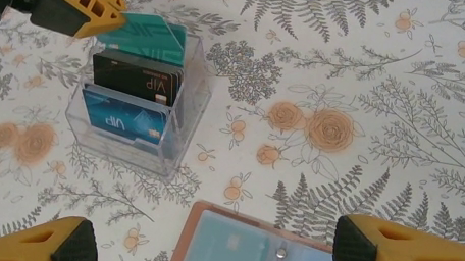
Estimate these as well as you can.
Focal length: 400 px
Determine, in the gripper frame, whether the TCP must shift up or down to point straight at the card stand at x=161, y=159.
down

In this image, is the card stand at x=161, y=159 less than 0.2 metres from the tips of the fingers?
no

